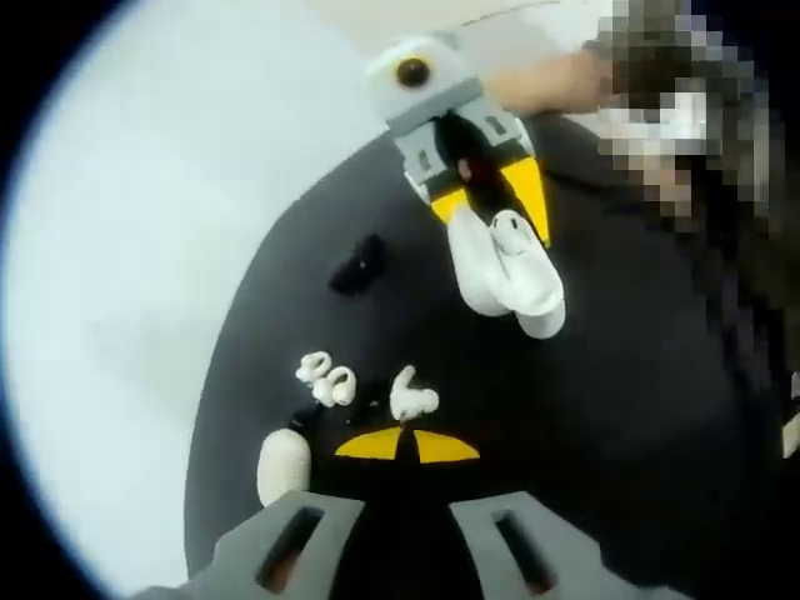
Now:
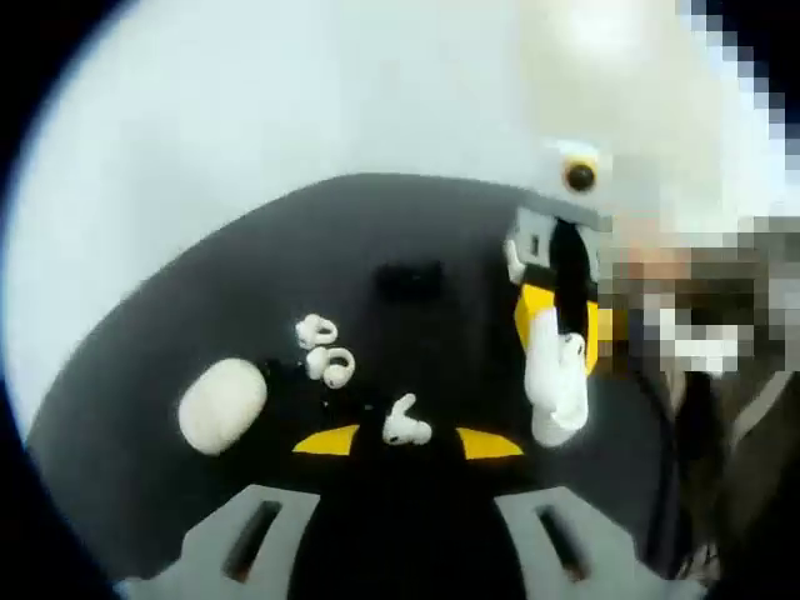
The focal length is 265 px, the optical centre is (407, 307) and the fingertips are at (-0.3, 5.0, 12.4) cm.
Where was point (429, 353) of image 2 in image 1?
[403, 319]
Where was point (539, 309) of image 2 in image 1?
[450, 217]
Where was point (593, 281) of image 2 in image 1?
[496, 146]
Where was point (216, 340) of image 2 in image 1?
[254, 429]
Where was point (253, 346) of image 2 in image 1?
[279, 413]
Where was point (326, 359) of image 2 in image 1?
[329, 384]
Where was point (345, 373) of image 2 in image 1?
[347, 386]
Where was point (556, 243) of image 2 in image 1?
[442, 141]
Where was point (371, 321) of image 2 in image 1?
[348, 326]
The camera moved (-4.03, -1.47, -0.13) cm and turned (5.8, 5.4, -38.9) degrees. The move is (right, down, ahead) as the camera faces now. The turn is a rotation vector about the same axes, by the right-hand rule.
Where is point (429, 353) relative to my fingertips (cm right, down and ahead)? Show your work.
In image 1: (403, 319)
Lens distortion: small
With the camera's turn undone = (403, 319) rotated by (-5.8, -5.4, 38.9) degrees = (364, 331)
Shift in x = 364 − 429 = -65 px
Pixels from centre = 364 − 407 = -43 px
Depth = (focal length × move right − pixels from centre × move ahead) ÷ shift = (265 × (-4.03) − (-43) × (-0.13)) ÷ (-65) = (-1067.95 − 5.59) ÷ (-65) = -1073.54 ÷ (-65) = 16.5 cm
Right of the camera = (x − centre x) × depth ÷ focal length = (429 − 407) × 16.5 ÷ 265 = 1.4 cm
Down from the camera = (y − centre y) × depth ÷ focal length = (353 − 307) × 16.5 ÷ 265 = 2.9 cm
From the fingertips = (right, down, depth) − fingertips = (1.4, 2.9, 16.5) − (-0.3, 5.0, 12.4) = (1.7, -2.1, 4.1) cm
If I closed now, would that point be between the fingertips? no
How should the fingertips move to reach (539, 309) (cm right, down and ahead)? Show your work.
In image 1: (450, 217)
Lens distortion: too large to triangulate
Estimated depth ≈ 13.5 cm
Right of the camera ≈ 7.3 cm
Down from the camera ≈ 0.1 cm
From the fingertips = (right, down, depth) − fingertips = (7.3, 0.1, 13.5) − (-0.3, 5.0, 12.4) = (7.6, -4.9, 1.1) cm
If I closed now, would that point be between the fingertips? no
